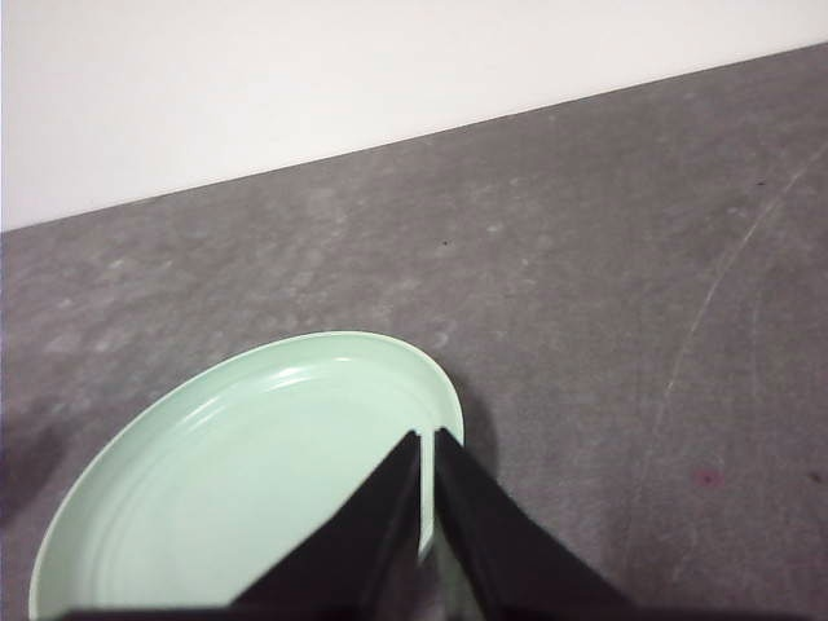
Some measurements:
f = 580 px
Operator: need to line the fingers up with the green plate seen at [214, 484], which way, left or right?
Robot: left
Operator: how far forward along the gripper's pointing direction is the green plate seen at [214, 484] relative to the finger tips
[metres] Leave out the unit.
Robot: 0.145
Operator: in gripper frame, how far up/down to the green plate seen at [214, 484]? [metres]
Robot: down by 0.121
